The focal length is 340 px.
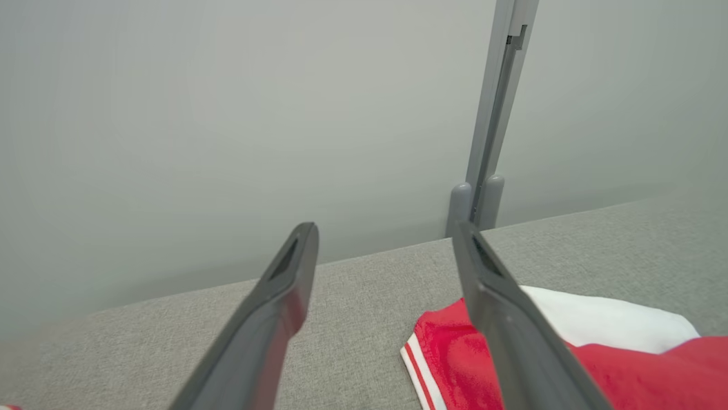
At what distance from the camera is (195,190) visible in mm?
494

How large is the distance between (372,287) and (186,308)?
0.158 meters

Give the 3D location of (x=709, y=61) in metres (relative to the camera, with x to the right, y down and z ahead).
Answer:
(0.612, -0.253, 0.521)

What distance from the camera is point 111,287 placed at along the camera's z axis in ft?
1.872

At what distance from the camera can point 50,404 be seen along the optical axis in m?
0.242

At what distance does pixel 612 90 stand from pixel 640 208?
11.33 inches

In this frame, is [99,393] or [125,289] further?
[125,289]

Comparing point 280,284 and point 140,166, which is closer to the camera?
point 280,284

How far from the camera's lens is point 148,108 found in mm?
406

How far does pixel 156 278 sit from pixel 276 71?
39.8 cm

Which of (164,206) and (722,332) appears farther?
(164,206)

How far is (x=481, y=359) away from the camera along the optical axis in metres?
0.222

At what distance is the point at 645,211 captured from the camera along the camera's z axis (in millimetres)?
355

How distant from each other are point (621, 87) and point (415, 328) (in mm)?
572

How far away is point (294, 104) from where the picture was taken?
0.441 metres

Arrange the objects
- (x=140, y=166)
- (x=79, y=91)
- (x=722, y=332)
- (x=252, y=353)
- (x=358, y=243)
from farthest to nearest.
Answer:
1. (x=358, y=243)
2. (x=140, y=166)
3. (x=79, y=91)
4. (x=722, y=332)
5. (x=252, y=353)

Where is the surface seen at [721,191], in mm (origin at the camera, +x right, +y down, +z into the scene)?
(449, -15, 379)

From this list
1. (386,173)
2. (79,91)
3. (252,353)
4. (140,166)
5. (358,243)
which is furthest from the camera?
(358,243)

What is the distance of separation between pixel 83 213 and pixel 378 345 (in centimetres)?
45.4

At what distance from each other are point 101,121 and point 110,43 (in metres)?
0.096

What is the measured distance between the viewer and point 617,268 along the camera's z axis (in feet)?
0.949

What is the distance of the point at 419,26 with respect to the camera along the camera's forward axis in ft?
1.342

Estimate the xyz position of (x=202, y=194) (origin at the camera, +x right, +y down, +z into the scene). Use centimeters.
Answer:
(-22.7, -1.5, 49.9)
